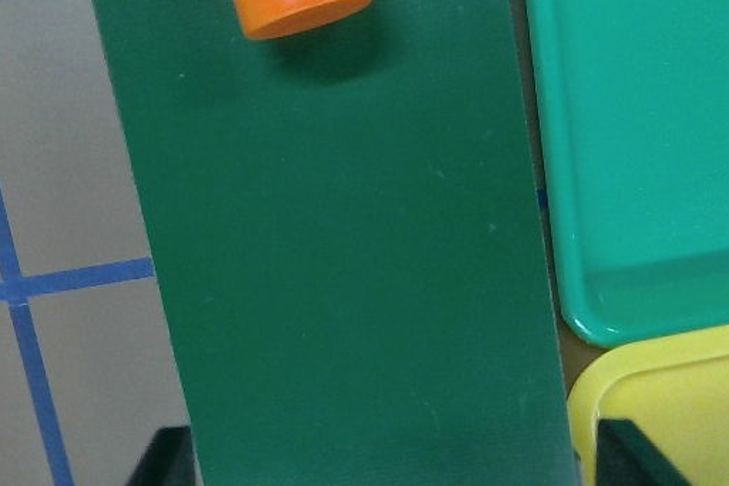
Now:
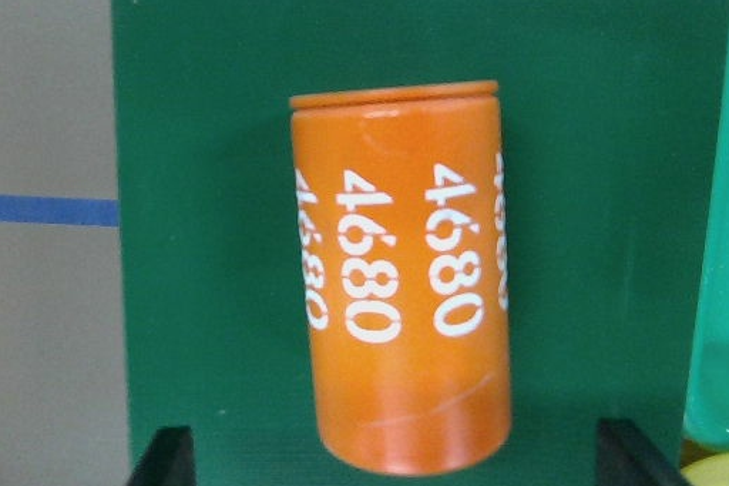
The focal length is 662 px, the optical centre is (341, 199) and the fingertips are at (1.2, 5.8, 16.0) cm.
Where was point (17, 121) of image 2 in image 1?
[57, 214]
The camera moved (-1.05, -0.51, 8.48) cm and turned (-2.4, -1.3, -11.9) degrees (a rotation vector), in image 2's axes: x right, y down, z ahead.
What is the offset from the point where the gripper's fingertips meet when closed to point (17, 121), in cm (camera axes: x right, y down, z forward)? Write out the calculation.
In image 1: (57, 214)
Lens distortion: small
Without the rotation = (57, 214) rotated by (2.4, 1.3, 11.9) degrees = (80, 130)
Shift in x = 80 − 17 = 63 px
Pixels from centre = 80 − 341 = -261 px
Depth = (focal length × move right − pixels from centre × move ahead) / shift = (662 × (-1.05) − (-261) × 8.48) / 63 = (-695.1 − (-2213.28)) / 63 = 1518.18 / 63 = 24.1 cm
Right of the camera = (x − centre x) × depth / focal length = (17 − 341) × 24.1 / 662 = -11.8 cm
Down from the camera = (y − centre y) × depth / focal length = (121 − 199) × 24.1 / 662 = -2.8 cm
Offset = (right, down, depth) − fingertips = (-11.8, -2.8, 24.1) − (1.2, 5.8, 16.0) = (-13.0, -8.6, 8.1) cm
Between the fingers? no
